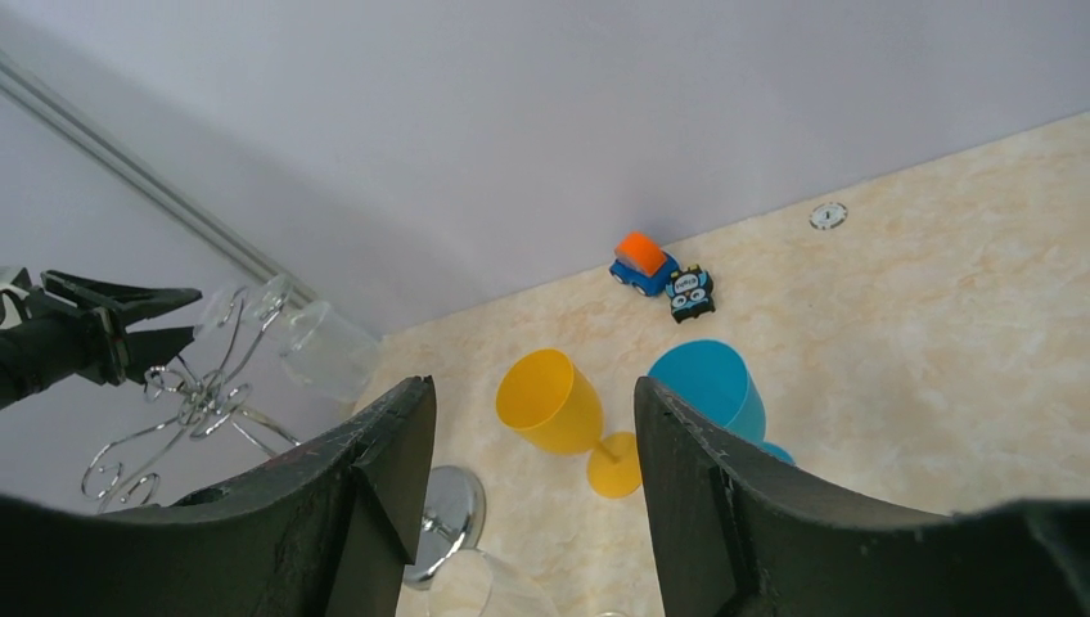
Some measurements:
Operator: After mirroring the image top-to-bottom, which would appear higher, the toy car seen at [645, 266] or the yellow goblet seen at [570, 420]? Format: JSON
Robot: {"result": "the yellow goblet"}
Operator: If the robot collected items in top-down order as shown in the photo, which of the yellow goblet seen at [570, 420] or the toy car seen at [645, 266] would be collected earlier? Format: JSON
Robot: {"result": "the toy car"}
